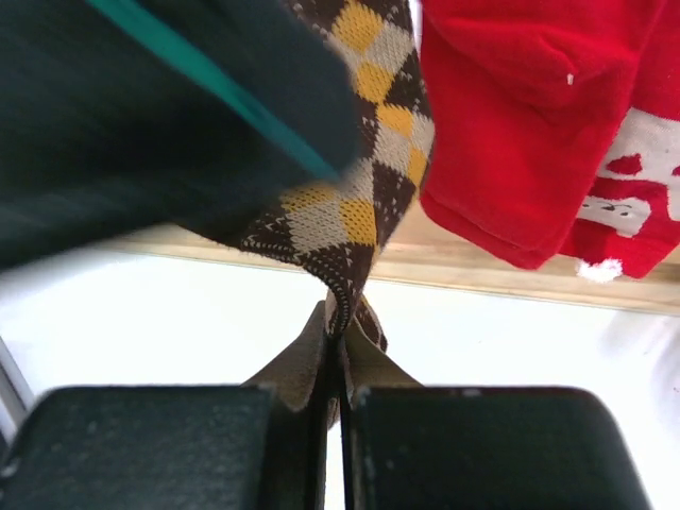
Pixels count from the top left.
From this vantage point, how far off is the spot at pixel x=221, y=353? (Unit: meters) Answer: 0.326 m
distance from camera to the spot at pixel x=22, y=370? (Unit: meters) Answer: 0.324 m
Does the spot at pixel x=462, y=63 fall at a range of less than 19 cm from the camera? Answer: yep
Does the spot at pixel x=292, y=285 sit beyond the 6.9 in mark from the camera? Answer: yep
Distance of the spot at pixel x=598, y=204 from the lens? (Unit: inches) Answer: 7.5 in
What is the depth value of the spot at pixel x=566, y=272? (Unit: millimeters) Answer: 301 mm
